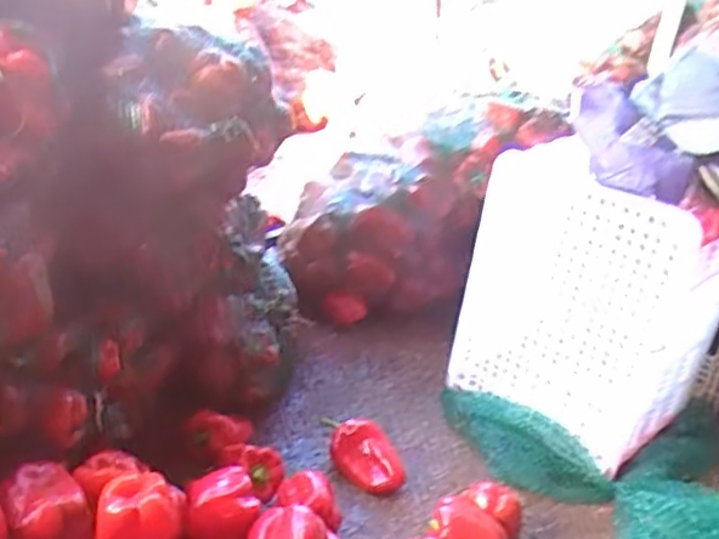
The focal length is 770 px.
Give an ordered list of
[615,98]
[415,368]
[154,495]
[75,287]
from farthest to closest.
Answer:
[415,368]
[615,98]
[75,287]
[154,495]

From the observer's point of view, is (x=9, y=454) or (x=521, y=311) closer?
(x=9, y=454)

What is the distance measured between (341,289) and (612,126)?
66.0cm

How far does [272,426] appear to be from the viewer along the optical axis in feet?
4.347

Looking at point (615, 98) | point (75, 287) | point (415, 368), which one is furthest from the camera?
point (415, 368)

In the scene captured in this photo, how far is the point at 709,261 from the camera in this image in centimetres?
124.7

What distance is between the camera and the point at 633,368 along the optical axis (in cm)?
126.8

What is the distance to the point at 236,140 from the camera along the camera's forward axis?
122.4 centimetres

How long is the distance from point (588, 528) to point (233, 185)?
2.598 feet

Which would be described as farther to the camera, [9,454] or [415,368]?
[415,368]

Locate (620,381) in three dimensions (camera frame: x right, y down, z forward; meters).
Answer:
(0.425, 0.184, 1.287)

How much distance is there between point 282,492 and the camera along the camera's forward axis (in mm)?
1116

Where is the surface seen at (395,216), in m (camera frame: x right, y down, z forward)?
(0.075, -0.112, 1.642)

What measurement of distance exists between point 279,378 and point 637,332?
0.607 m

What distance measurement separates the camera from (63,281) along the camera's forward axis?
3.680ft

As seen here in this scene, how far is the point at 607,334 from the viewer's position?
1267 mm

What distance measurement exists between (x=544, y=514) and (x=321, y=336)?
1.935 ft

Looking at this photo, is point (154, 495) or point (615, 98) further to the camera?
point (615, 98)

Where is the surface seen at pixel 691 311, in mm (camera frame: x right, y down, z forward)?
(545, 69, 1302)

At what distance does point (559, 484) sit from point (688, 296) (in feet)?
1.221

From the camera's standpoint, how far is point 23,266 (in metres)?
0.904

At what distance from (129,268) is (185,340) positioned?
5.95 inches

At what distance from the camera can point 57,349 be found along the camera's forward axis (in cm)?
96.9
